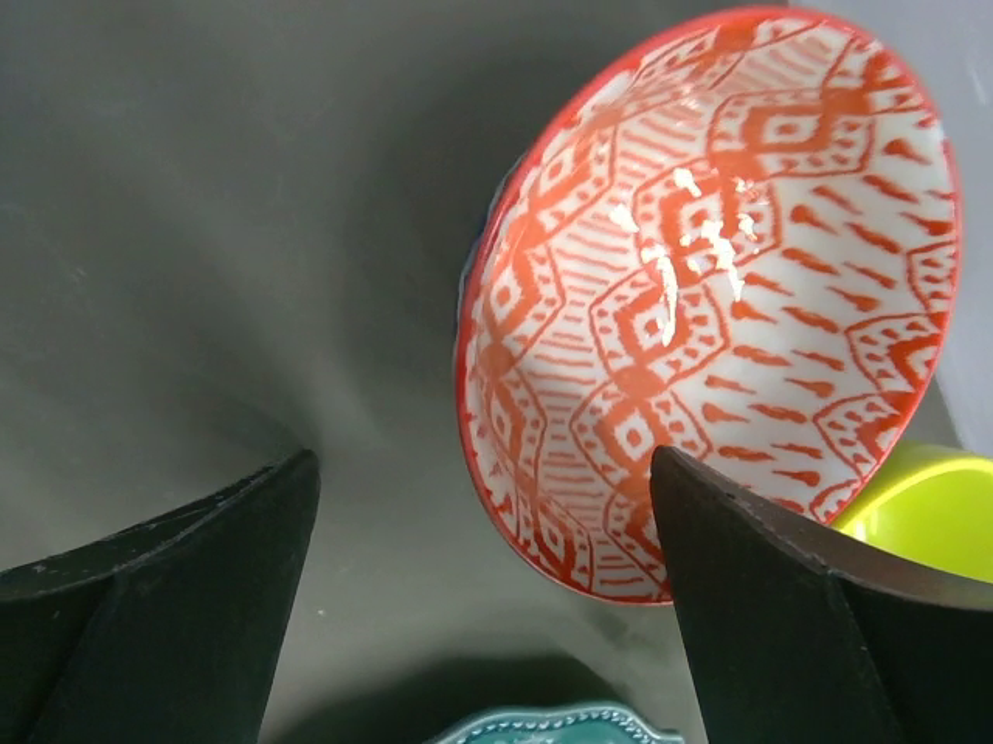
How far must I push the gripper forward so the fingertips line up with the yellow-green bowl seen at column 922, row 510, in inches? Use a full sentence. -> Only counting the approach direction, the yellow-green bowl seen at column 922, row 510 is forward of the fingertip plane by 0.5 inches.
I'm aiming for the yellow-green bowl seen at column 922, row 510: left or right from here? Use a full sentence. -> Relative to the gripper, the yellow-green bowl seen at column 922, row 510 is on the right.
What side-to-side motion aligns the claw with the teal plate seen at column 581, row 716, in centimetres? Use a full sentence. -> To be in line with the teal plate seen at column 581, row 716, the fingertips should slide 3.0 centimetres to the right.
